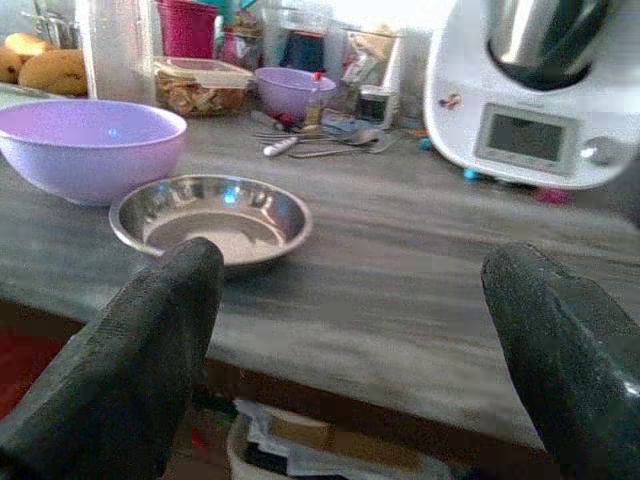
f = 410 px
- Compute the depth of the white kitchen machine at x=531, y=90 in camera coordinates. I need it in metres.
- 0.546 m
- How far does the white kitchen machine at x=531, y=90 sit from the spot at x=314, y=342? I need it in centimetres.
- 50.0 cm
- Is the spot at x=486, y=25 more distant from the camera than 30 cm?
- yes
